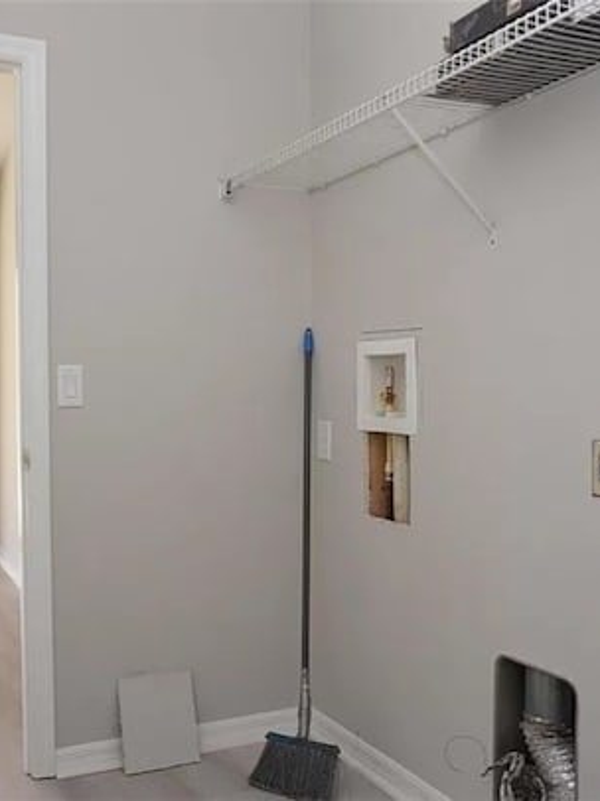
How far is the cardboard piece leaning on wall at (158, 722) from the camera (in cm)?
250.8
